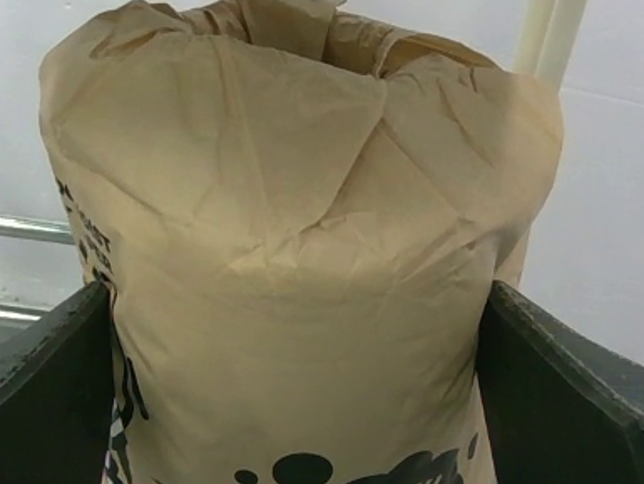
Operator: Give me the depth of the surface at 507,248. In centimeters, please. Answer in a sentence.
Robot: The range from the camera to the surface at 507,248 is 11.9 cm.
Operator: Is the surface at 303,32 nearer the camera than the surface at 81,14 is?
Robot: Yes.
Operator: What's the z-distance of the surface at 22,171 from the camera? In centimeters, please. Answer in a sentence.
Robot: Looking through the camera, the surface at 22,171 is about 52.8 cm away.
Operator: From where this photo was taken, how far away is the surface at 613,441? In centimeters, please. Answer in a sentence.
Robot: From the viewpoint of this photo, the surface at 613,441 is 8.3 cm away.
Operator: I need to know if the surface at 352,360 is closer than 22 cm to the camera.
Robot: Yes.
